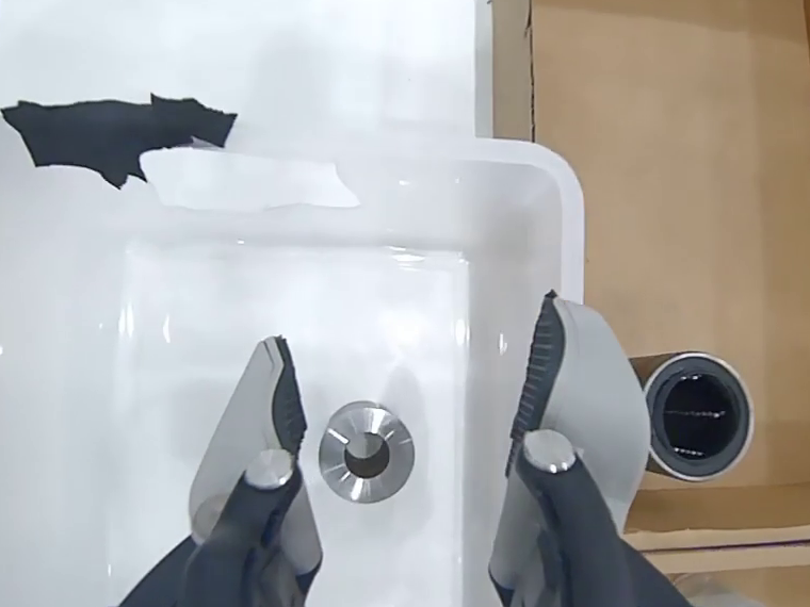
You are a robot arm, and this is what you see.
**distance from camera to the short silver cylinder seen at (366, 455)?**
Approx. 20 centimeters.

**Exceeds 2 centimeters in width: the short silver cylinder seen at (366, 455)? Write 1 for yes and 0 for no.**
1

